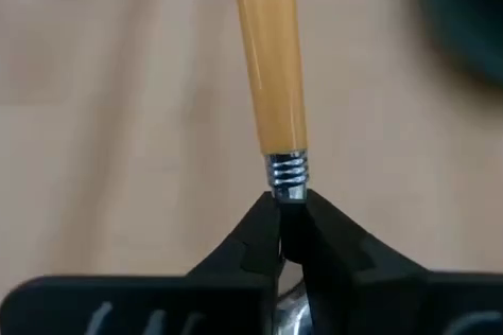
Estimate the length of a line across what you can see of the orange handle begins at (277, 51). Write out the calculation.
True span ≈ 1.4 cm
Opposite edges: (247, 54), (300, 50)
Apparent span = √((300 - 247)² + (54 - 50)²) = 53 px
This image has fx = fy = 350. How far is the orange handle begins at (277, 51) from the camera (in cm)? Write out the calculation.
Distance = focal length × true span / apparent span = 350 × 1.4 / 53 = 9.2 cm
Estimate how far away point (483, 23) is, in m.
0.238
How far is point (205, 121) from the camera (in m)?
0.199
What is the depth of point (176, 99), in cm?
20.6
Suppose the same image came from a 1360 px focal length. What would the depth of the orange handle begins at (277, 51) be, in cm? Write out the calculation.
Distance = focal length × true span / apparent span = 1360 × 1.4 / 53 = 35.9 cm
